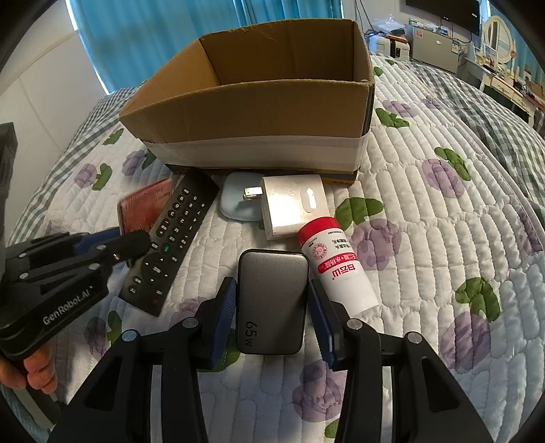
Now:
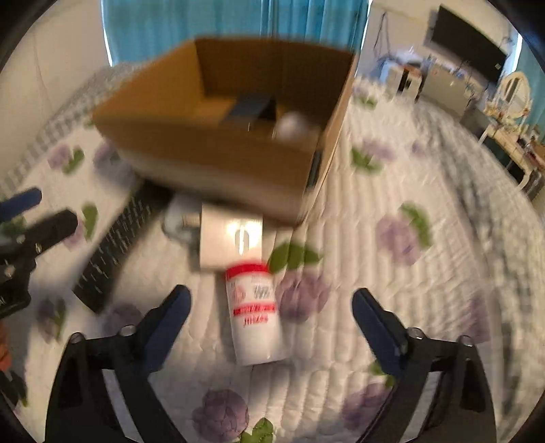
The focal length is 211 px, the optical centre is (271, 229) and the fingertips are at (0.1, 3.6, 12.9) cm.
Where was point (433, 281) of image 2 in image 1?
[483, 207]
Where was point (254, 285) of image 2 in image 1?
[332, 238]
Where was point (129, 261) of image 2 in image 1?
[188, 255]
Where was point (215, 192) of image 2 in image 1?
[267, 164]
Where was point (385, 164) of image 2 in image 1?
[410, 117]
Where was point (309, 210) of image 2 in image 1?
[359, 165]
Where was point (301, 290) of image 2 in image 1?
[374, 239]
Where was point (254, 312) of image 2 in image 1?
[339, 263]
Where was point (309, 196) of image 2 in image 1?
[361, 147]
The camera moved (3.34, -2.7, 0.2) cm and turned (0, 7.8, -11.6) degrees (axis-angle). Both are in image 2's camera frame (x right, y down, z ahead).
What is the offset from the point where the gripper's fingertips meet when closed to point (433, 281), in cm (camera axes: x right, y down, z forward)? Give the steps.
Same point in image 1: (483, 207)
Lens distortion: too large to triangulate
Depth by eye ≈ 13.5 cm
Right of the camera ≈ 13.7 cm
Down from the camera ≈ 4.4 cm
From the fingertips = (right, down, depth) − fingertips = (13.7, 4.4, 13.5) − (0.1, 3.6, 12.9) = (13.6, 0.8, 0.6) cm
If I closed now, would that point be between the fingertips? no
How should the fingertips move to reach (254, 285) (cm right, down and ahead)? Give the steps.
Same point in image 1: (332, 238)
Lens distortion: small
With the camera's turn undone = (332, 238) rotated by (0, -7.8, 11.6) degrees = (299, 247)
Disparity in x = 299 − 254 = 45 px
Pixels from centre = 299 − 271 = 28 px
Depth = (focal length × move right − pixels from centre × move ahead) ÷ disparity = (211 × 3.34 − 28 × 0.2) ÷ 45 = (704.74 − 5.6) ÷ 45 = 699.14 ÷ 45 = 15.5 cm
Right of the camera ≈ -1.3 cm
Down from the camera ≈ 4.3 cm
From the fingertips = (right, down, depth) − fingertips = (-1.3, 4.3, 15.5) − (0.1, 3.6, 12.9) = (-1.4, 0.7, 2.6) cm
If I closed now, would that point be between the fingertips? no
